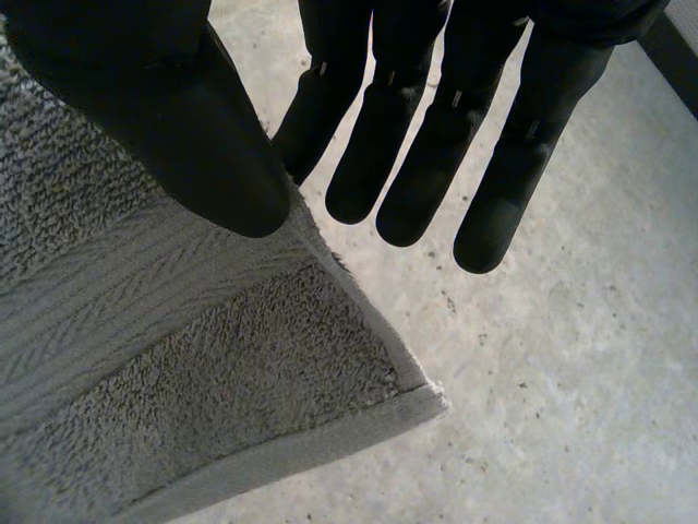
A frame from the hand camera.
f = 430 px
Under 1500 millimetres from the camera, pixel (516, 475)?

Yes.

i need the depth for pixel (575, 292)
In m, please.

It's 0.781 metres away.

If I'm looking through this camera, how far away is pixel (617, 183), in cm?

About 92.8 centimetres.

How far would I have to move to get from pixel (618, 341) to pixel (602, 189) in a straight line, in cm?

approx 32.3 centimetres

